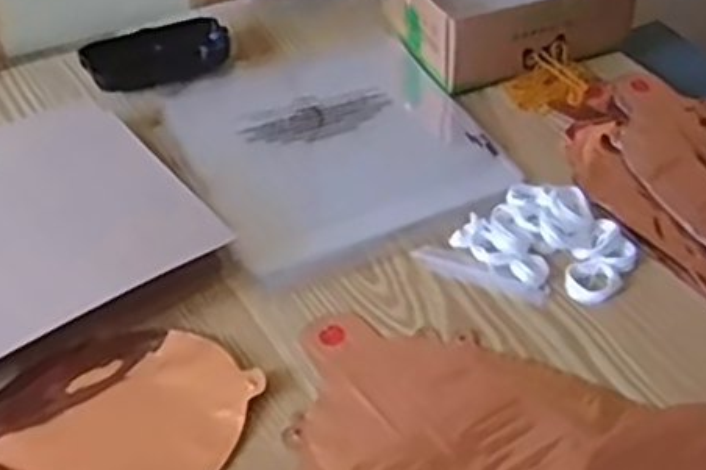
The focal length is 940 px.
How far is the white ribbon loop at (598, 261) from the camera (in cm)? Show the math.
Opposite edges: (623, 231), (576, 302)
Actual size ≈ 5.6 cm
Size in pixels = √((623 − 576)² + (302 − 231)²) = 85 px
Depth = focal length × actual size / size in pixels = 940 × 5.6 / 85 = 61.9 cm
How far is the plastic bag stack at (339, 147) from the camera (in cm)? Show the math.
Opposite edges: (162, 108), (521, 180)
Actual size ≈ 27.1 cm
Size in pixels = √((521 − 162)² + (180 − 108)²) = 366 px
Depth = focal length × actual size / size in pixels = 940 × 27.1 / 366 = 69.6 cm
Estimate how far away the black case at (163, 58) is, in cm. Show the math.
Opposite edges: (83, 68), (230, 37)
Actual size ≈ 11.9 cm
Size in pixels = √((230 − 83)² + (68 − 37)²) = 150 px
Depth = focal length × actual size / size in pixels = 940 × 11.9 / 150 = 74.6 cm
